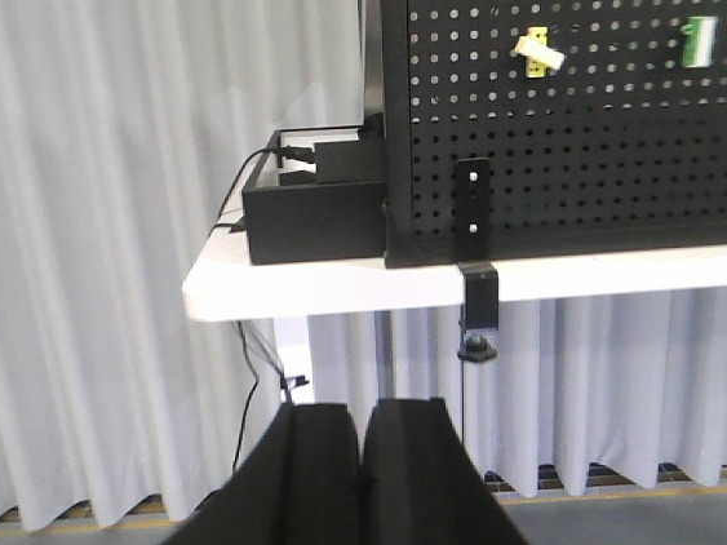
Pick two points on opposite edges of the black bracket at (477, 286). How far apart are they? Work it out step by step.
True size: about 18.2 cm
Edge pixels: (474, 159), (479, 360)
Apparent size = sqrt((479 - 474)^2 + (360 - 159)^2) = 201 px
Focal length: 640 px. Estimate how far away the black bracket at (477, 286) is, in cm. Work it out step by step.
Depth = focal length * true size / apparent size = 640 * 18.2 / 201 = 58.0 cm
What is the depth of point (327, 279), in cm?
56.8
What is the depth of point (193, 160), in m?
1.237
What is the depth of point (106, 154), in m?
1.214
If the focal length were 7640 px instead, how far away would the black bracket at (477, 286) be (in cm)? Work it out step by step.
Depth = focal length * true size / apparent size = 7640 * 18.2 / 201 = 691.8 cm
